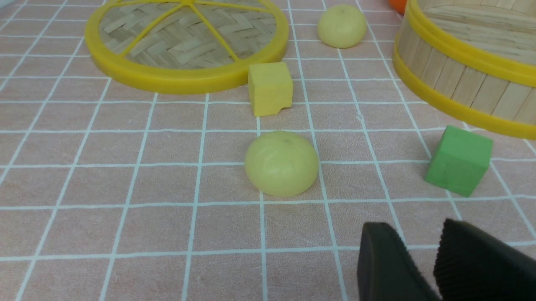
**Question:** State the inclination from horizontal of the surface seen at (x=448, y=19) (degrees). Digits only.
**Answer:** 5

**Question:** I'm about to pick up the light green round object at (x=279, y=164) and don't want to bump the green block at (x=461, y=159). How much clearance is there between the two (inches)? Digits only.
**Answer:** 3.5

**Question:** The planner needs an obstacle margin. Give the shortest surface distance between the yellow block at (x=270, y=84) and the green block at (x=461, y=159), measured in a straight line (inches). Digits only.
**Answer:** 5.0

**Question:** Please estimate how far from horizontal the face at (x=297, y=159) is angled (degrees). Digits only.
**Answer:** 14

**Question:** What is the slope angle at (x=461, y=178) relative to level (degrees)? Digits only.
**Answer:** 87

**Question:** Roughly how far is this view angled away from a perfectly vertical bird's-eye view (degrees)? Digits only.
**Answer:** 45

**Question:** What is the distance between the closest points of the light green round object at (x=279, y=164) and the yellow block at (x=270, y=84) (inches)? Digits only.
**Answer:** 2.4

